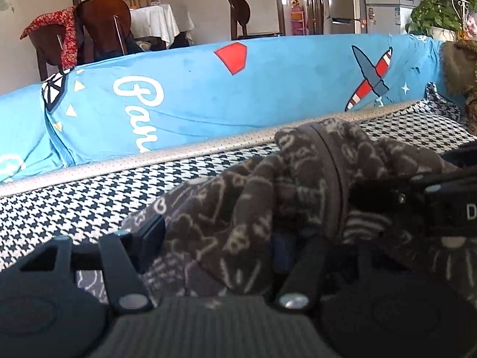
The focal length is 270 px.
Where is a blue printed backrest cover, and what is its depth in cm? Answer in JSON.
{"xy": [207, 95], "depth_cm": 45.5}
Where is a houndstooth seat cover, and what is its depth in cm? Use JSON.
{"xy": [24, 234], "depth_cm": 31.0}
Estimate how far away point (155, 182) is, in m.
0.39
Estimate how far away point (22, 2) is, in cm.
136.5
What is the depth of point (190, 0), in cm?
355.5
